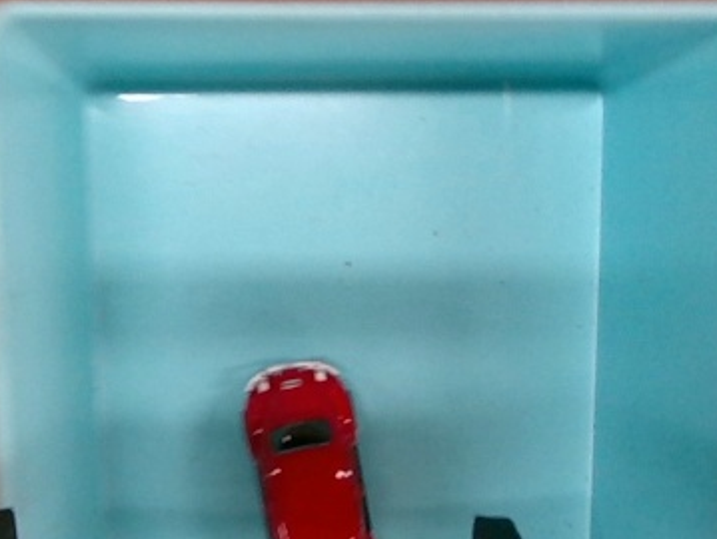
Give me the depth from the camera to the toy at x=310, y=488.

11.6 inches

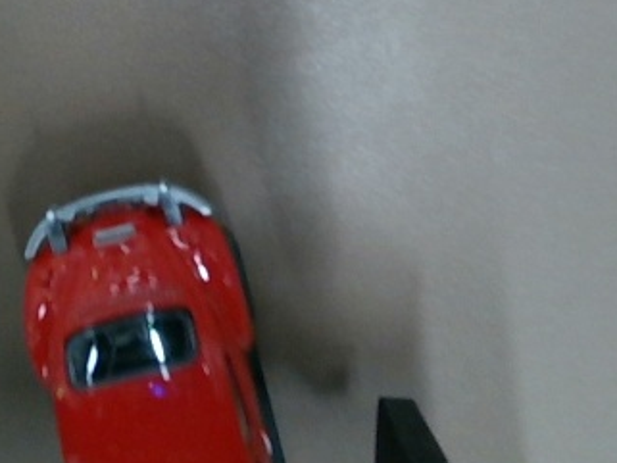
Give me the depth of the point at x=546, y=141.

6.7 inches

